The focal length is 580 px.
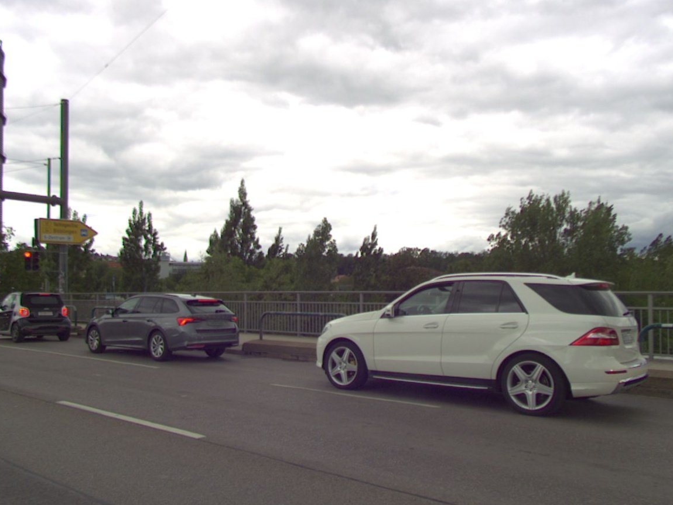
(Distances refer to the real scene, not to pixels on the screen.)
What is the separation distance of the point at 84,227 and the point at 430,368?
23685 mm

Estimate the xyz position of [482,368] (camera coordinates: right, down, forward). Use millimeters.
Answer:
(1865, 1447, 7563)

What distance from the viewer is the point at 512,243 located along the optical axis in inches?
2937

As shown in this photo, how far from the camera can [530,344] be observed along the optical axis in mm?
7171

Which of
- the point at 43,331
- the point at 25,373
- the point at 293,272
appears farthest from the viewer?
the point at 293,272

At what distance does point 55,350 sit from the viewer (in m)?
15.7

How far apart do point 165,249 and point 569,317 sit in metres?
33.0

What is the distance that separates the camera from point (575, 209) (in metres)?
71.7

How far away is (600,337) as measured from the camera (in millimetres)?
6869

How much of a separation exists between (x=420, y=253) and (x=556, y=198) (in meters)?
21.9

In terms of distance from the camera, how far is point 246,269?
31.7 m

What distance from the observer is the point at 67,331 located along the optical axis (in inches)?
708

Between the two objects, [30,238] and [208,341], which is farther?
[30,238]

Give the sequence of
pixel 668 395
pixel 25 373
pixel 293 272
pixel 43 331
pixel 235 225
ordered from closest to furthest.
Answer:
pixel 668 395, pixel 25 373, pixel 43 331, pixel 293 272, pixel 235 225

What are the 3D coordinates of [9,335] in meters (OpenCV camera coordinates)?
(-10.10, 2.49, 17.44)

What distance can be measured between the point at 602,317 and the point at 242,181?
101ft

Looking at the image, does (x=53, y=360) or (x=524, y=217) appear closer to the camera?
(x=53, y=360)

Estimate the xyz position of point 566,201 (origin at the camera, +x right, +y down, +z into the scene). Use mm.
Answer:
(27285, -5843, 71615)

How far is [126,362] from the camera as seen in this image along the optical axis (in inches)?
488

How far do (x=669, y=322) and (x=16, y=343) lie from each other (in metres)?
16.8

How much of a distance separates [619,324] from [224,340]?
26.7 ft

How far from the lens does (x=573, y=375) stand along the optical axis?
7.13 m

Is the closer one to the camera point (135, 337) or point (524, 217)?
point (135, 337)
